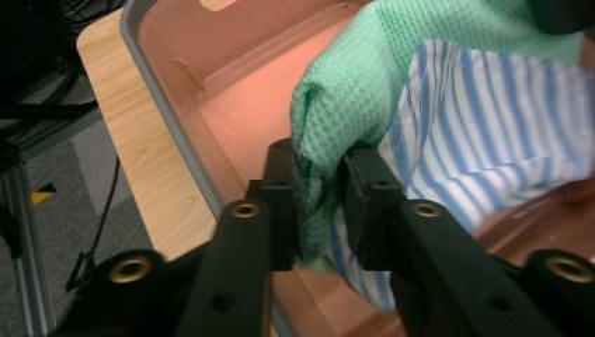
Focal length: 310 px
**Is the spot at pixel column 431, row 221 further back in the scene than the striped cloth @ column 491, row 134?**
No.

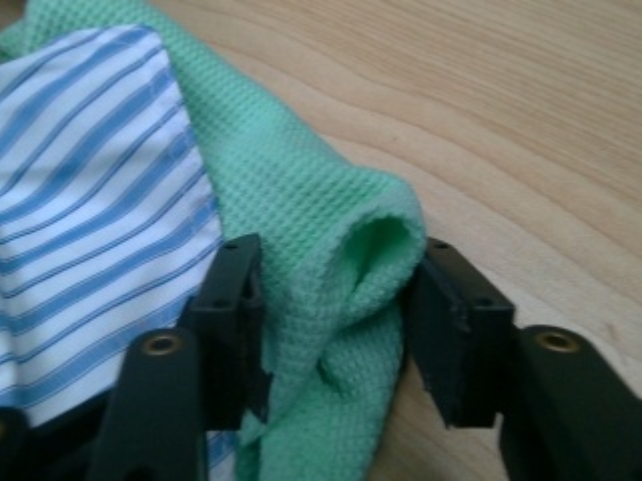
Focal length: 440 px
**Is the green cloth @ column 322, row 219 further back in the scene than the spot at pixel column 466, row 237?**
No.

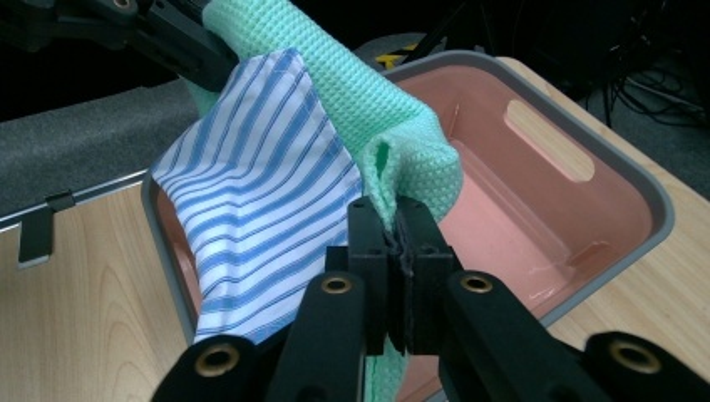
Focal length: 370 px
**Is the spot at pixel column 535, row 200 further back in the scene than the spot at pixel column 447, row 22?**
No.

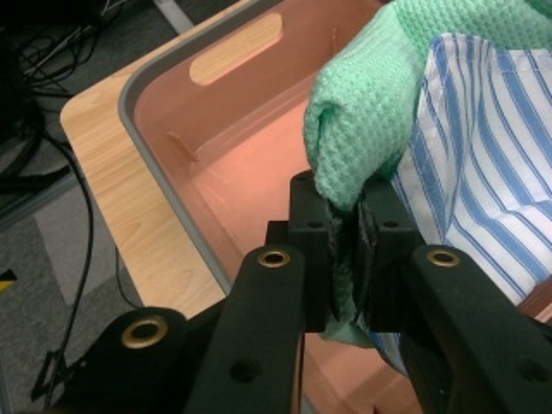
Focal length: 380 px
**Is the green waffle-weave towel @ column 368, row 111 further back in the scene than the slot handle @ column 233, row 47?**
No.

